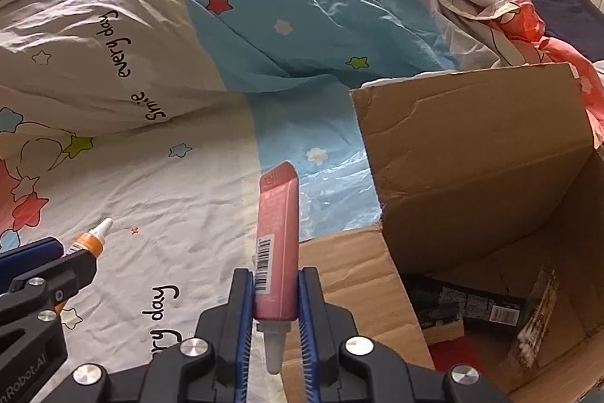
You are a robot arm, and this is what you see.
Input: If this image had been mistakenly mirrored left-to-right, on which side of the dark packet @ (470, 303) would the pink tube appear, right or left?
Output: Right
Input: In pixel coordinates, is x of the pink tube minus x of the dark packet @ (470, 303) positive or negative?
Output: Negative
Input: If pixel size alone were used to judge real size, would that method underestimate or overestimate the dark packet @ (470, 303) relative to the pink tube?
Output: Underestimate
